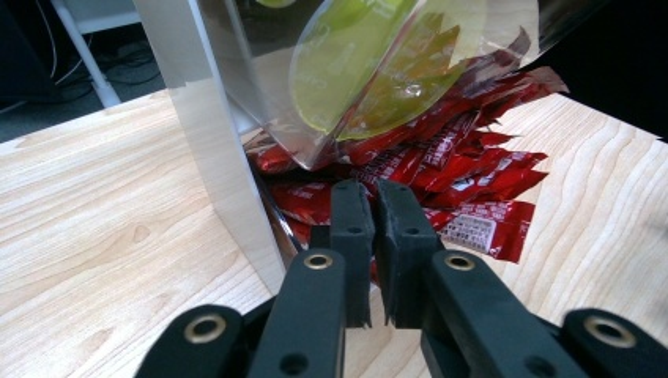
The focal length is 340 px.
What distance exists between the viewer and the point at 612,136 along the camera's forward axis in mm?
331

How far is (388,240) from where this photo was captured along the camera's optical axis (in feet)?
0.271

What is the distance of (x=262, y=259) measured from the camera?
7.40 inches

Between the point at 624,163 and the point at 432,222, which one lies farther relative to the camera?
the point at 624,163

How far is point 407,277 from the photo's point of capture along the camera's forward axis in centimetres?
8.0

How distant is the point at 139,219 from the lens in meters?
0.252

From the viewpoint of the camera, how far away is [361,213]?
89mm

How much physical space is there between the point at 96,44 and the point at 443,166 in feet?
6.754

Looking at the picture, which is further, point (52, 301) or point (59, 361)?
point (52, 301)

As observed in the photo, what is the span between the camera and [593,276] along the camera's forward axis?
0.226 metres

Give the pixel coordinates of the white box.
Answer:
[224, 167]

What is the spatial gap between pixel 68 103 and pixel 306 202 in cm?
177.2

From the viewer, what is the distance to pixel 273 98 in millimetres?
96

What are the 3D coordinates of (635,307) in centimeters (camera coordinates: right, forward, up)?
(18.8, 21.2, -7.4)

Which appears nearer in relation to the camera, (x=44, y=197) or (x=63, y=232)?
(x=63, y=232)

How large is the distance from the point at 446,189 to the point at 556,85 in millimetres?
73

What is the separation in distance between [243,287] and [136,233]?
0.093 metres

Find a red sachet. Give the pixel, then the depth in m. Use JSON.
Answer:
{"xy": [315, 199], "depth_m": 0.123}

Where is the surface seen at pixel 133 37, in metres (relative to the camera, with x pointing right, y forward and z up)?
(-1.082, 1.825, 0.821)
